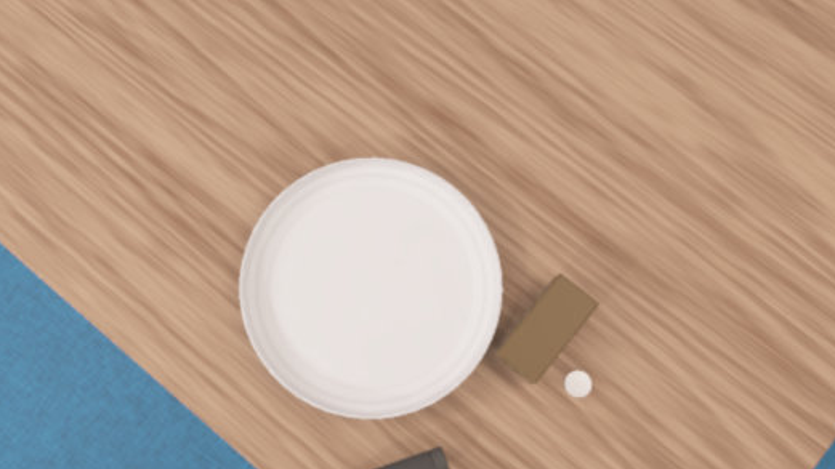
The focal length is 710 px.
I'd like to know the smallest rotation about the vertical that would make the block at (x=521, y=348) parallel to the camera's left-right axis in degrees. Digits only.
51
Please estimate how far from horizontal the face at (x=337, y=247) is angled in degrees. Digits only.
0
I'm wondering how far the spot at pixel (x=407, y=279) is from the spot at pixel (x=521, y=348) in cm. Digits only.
9
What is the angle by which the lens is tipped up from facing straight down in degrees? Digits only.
11
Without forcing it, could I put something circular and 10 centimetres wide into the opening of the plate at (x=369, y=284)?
yes
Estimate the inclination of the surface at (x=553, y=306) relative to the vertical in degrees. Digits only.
90
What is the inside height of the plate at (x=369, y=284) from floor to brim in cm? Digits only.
1
